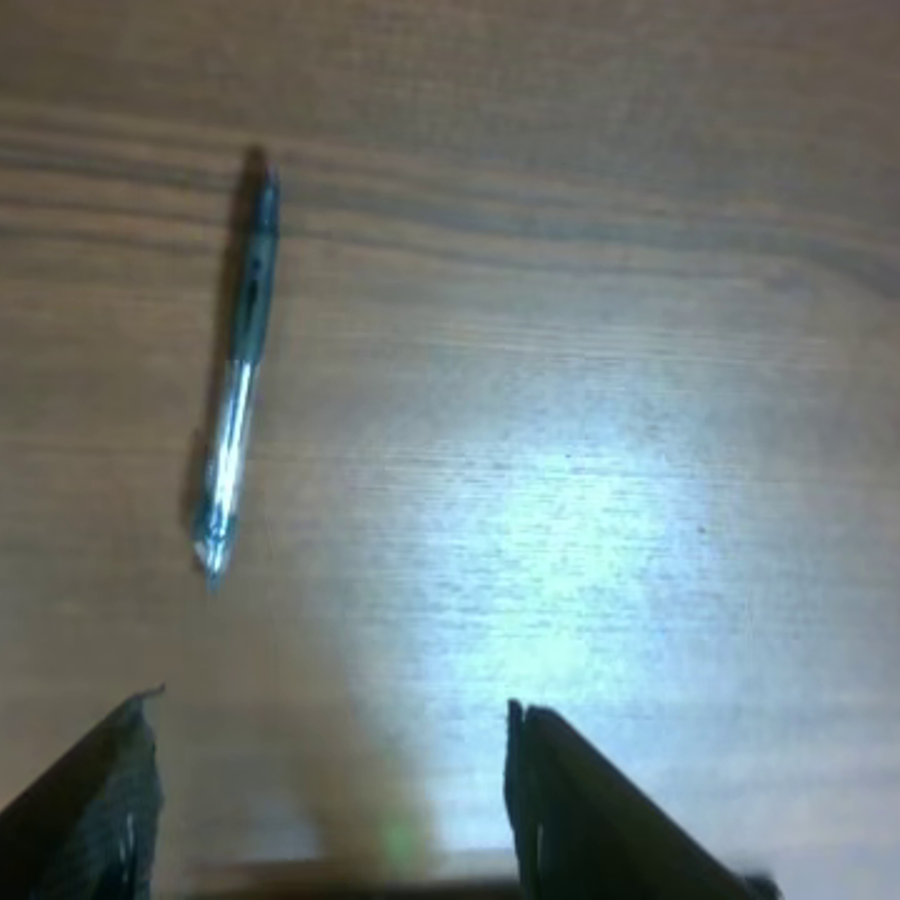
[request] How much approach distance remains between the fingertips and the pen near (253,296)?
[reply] It's 168 millimeters.
